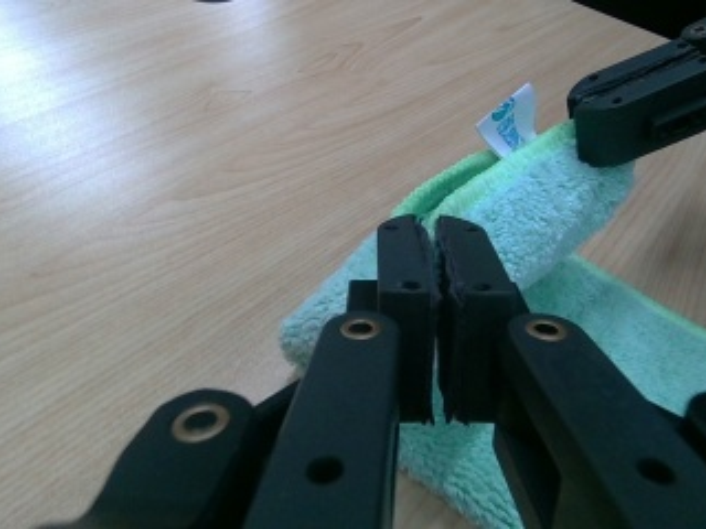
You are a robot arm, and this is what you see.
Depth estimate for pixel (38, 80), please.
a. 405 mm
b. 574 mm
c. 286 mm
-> c
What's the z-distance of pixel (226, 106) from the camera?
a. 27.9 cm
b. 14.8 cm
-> a
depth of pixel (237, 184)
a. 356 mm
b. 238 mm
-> b
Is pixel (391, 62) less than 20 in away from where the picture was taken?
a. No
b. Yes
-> b
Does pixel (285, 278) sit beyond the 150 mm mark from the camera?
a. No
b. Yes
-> b
